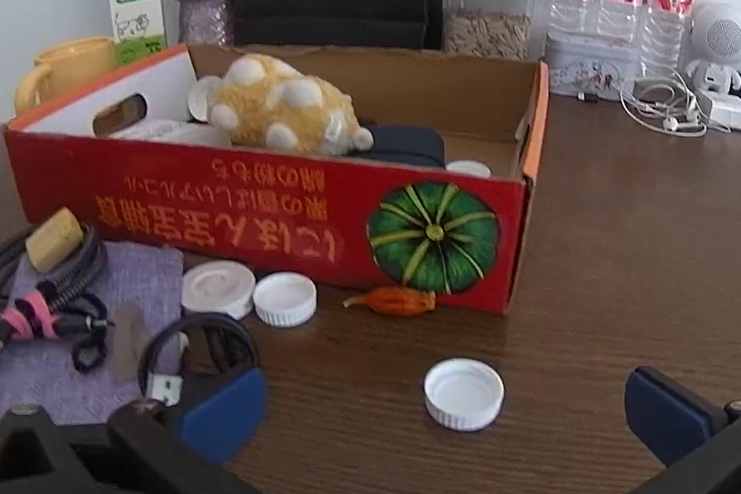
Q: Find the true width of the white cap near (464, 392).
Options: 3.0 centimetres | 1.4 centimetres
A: 3.0 centimetres
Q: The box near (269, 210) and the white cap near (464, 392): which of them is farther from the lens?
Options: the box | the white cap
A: the box
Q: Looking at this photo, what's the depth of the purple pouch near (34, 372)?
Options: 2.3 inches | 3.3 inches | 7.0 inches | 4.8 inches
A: 7.0 inches
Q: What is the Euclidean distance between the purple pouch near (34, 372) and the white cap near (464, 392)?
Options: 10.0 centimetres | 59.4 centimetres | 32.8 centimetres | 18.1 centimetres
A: 18.1 centimetres
